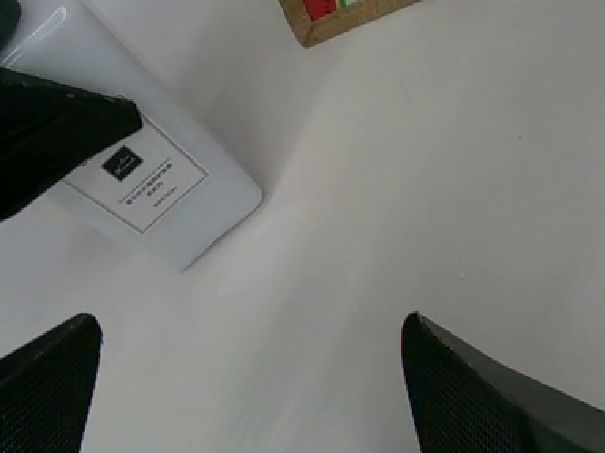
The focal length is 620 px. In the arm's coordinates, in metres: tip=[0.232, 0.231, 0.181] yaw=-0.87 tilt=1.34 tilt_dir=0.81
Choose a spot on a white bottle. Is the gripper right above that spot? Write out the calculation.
White bottle: pixel (166, 193)
Spot straight below the gripper: (412, 427)
Error right in the image ≈ -0.098 m
Error up in the image ≈ 0.114 m
Image right, in the arm's axes = (cos(yaw), sin(yaw)) = (cos(-0.87), sin(-0.87)) = (0.645, -0.764)
Image up, in the arm's axes = (-sin(yaw), cos(yaw)) = (0.764, 0.645)
Move = error right · image right + error up · image up = -0.098 · (0.645, -0.764) + 0.114 · (0.764, 0.645) = (0.024, 0.148) m
New position = tip + move = (0.232, 0.231) + (0.024, 0.148) = (0.256, 0.379) m
Length of the move = √(0.024² + 0.148²) = 0.150 m
Lined up (within 0.02 m)? 0.150 ≥ 0.02, so no
